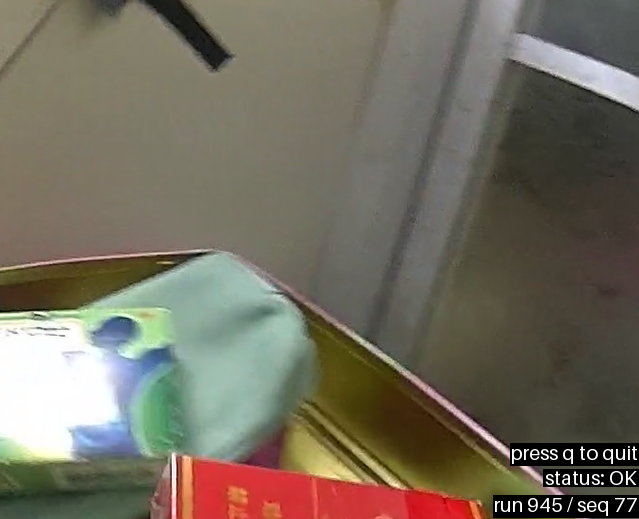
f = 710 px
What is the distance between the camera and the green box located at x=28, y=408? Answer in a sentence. The estimated depth of the green box located at x=28, y=408 from the camera is 259 millimeters.
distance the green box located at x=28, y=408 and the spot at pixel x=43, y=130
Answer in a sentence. The 3D distance between the green box located at x=28, y=408 and the spot at pixel x=43, y=130 comes to 215 millimeters.
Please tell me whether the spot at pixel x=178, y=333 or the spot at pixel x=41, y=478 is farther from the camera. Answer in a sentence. Seen from the camera, of the spot at pixel x=178, y=333 and the spot at pixel x=41, y=478 the further one is the spot at pixel x=178, y=333.
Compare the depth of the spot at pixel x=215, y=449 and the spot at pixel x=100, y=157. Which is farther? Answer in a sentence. In this photo, of the spot at pixel x=215, y=449 and the spot at pixel x=100, y=157, the more distant one is the spot at pixel x=100, y=157.
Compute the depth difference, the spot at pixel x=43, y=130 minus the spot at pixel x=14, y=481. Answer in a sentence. Measured from the camera, the spot at pixel x=43, y=130 sits behind the spot at pixel x=14, y=481 by 165 millimeters.
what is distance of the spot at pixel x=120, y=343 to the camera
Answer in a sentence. The spot at pixel x=120, y=343 appears at a camera distance of 293 millimeters.
